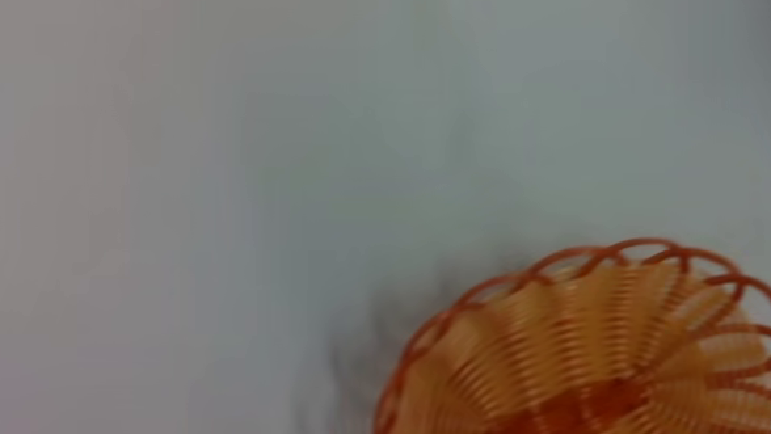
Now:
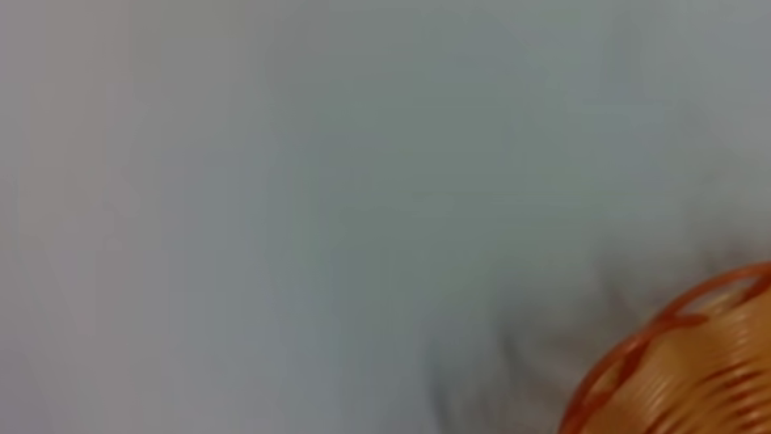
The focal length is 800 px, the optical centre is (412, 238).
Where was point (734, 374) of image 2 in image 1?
[511, 339]
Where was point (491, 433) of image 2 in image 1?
[363, 376]
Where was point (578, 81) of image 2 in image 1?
[427, 152]
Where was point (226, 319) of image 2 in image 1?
[192, 301]
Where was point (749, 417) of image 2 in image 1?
[520, 365]
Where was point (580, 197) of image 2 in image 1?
[425, 227]
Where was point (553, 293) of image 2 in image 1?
[407, 288]
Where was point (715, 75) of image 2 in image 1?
[513, 151]
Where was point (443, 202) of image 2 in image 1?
[337, 228]
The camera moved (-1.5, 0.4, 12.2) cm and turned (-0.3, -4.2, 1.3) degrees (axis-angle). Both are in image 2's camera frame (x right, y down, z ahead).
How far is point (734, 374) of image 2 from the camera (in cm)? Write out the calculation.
Same point in image 1: (511, 339)
Lens distortion: small
With the camera's turn undone = (511, 339) rotated by (0.3, 4.2, -1.3) degrees = (573, 333)
Disparity in x = 573 − 734 = -161 px
Pixels from centre = 573 − 412 = 161 px
Depth = (focal length × move right − pixels from centre × move ahead) / disparity = (800 × (-1.5) − 161 × 12.2) / (-161) = (-1200 − 1964.2) / (-161) = -3164.2 / (-161) = 19.7 cm
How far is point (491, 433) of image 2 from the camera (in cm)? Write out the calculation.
Same point in image 1: (363, 376)
Lens distortion: small
With the camera's turn undone = (363, 376) rotated by (0.3, 4.2, -1.3) degrees = (425, 372)
Disparity in x = 425 − 491 = -66 px
Pixels from centre = 425 − 412 = 13 px
Depth = (focal length × move right − pixels from centre × move ahead) / disparity = (800 × (-1.5) − 13 × 12.2) / (-66) = (-1200 − 158.6) / (-66) = -1358.6 / (-66) = 20.6 cm
